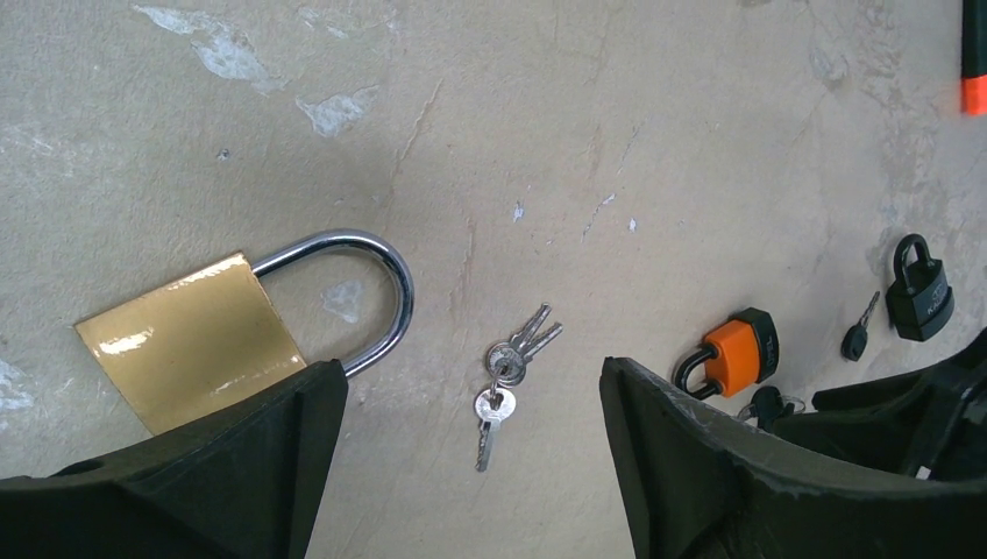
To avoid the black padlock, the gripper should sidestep left.
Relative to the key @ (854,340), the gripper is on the left.
